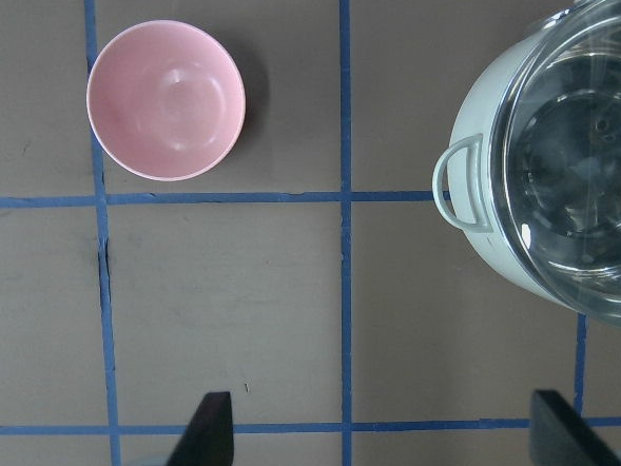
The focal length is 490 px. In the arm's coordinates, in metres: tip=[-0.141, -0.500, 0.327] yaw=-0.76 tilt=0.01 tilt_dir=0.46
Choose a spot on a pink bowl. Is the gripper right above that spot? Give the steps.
Pink bowl: pixel (165, 89)
Going straight down, the gripper lands at: (351, 254)
Gap right in the image ~ -0.173 m
Gap up in the image ~ 0.162 m
Image right, in the arm's axes = (cos(yaw), sin(yaw)) = (cos(-0.76), sin(-0.76)) = (0.725, -0.689)
Image up, in the arm's axes = (-sin(yaw), cos(yaw)) = (0.689, 0.725)
Move = gap right * image right + gap up * image up = -0.173 * (0.725, -0.689) + 0.162 * (0.689, 0.725) = (-0.014, 0.237) m
Goal = tip + move = (-0.141, -0.500) + (-0.014, 0.237) = (-0.155, -0.263) m
Distance to move = sqrt((-0.014)**2 + 0.237**2) = 0.237 m
Lined up (within 0.02 m)? 0.237 >= 0.02, so no
